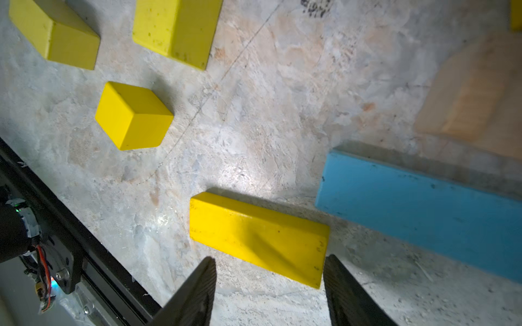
Measured against the claw, the blue bar at (x=418, y=208) lies right.
The forward distance from the fingertips along the gripper's axis to the yellow bar at (x=257, y=240) is 14 millimeters.
From the lens, the blue bar at (x=418, y=208) is about 77 millimeters away.
In the gripper's frame, the blue bar at (x=418, y=208) sits relative to its pointing line, up or down, at 37 millimeters up.
